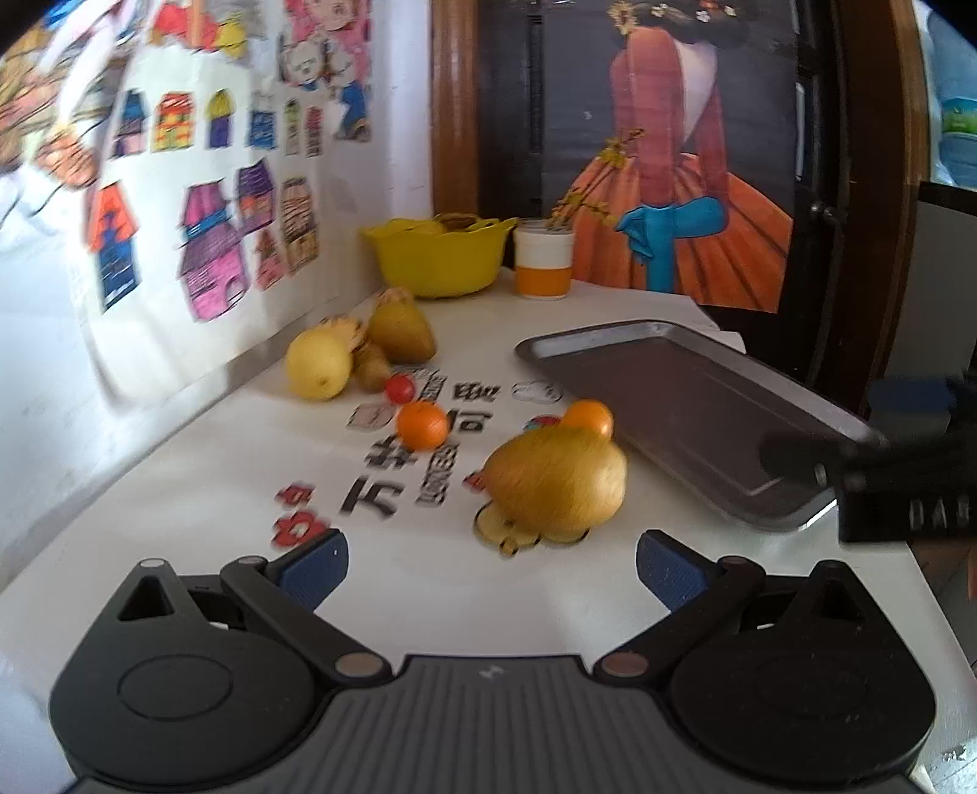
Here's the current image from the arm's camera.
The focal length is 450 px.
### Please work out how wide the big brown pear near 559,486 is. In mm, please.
64 mm

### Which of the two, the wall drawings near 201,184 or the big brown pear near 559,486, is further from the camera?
the wall drawings

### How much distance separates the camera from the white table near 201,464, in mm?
247 mm

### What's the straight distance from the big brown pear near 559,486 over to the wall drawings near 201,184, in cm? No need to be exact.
34 cm

